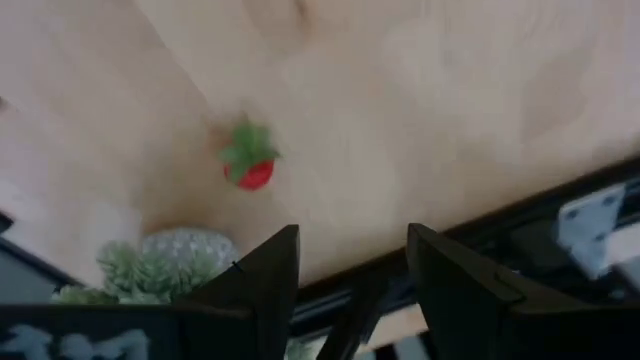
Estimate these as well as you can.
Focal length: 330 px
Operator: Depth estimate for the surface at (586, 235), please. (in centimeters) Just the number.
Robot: 32.2
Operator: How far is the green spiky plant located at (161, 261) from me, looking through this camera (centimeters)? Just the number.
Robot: 19.1
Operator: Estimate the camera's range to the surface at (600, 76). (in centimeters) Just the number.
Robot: 23.1
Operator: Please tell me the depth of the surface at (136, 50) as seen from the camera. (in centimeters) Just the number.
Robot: 17.1
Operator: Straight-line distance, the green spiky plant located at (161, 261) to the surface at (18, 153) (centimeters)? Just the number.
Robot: 11.0
